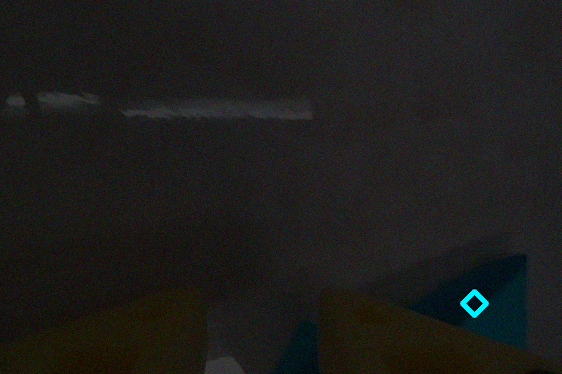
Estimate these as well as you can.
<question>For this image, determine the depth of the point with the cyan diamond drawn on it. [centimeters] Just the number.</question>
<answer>12.3</answer>
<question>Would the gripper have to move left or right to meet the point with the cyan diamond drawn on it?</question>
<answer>right</answer>
